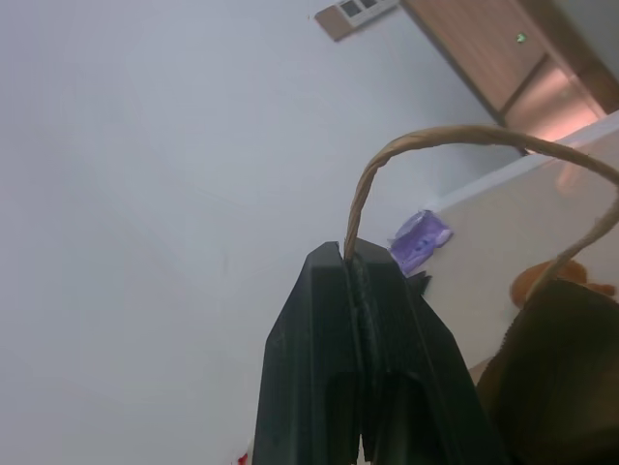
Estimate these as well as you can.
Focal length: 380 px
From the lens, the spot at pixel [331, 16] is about 974 millimetres away.
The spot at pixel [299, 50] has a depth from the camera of 932 millimetres.
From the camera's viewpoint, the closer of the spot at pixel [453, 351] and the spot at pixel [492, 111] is the spot at pixel [453, 351].
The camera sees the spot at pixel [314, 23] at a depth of 986 millimetres.
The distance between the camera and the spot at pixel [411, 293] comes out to 72 millimetres.
